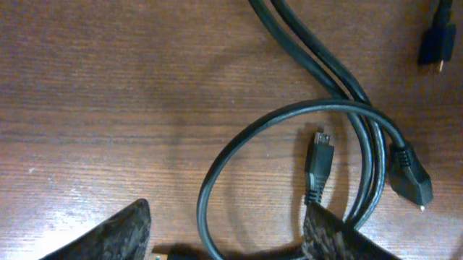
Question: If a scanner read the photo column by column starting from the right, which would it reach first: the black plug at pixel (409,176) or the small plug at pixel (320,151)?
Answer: The black plug.

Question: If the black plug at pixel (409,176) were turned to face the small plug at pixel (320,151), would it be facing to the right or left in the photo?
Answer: Left.

